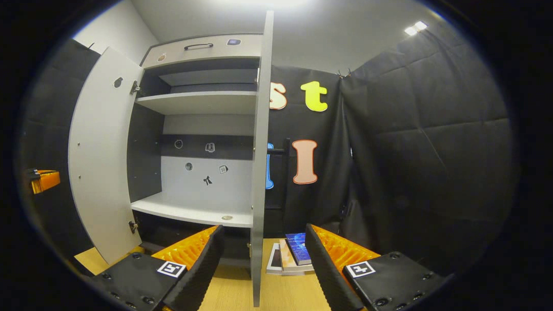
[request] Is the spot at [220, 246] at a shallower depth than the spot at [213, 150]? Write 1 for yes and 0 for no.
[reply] 1
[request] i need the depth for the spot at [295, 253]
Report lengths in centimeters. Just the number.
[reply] 47.5
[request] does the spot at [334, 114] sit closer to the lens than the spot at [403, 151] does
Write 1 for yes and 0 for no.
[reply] 0
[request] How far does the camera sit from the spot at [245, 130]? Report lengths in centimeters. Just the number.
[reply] 64.0
